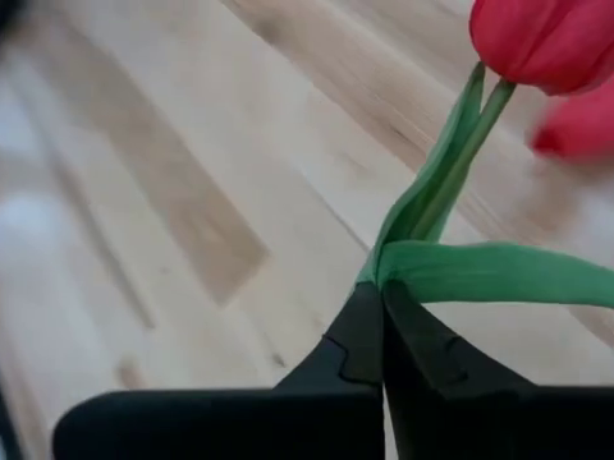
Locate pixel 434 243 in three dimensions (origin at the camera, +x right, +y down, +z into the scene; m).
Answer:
(0.035, 0.004, 0.112)

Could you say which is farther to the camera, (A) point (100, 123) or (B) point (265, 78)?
(A) point (100, 123)

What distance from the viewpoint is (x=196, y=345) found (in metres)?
0.258

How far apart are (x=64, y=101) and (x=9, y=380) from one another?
23.6cm

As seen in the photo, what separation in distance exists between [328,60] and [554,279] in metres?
0.189

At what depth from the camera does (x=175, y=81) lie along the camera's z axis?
31.3 centimetres

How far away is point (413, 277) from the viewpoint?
0.110 meters

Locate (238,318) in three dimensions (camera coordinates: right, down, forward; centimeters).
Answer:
(-3.9, 5.2, 24.6)

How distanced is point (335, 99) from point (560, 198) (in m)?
0.132

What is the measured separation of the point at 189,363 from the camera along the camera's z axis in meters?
0.257

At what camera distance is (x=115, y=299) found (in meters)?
0.301

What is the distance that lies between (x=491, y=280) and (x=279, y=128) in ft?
0.587

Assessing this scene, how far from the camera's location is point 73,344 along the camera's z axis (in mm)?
315

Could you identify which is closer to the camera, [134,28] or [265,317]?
[265,317]

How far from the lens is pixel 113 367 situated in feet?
0.949

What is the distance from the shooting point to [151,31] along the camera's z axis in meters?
0.339

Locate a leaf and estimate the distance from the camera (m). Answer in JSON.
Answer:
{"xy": [513, 276], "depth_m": 0.110}

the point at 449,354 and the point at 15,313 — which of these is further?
the point at 15,313
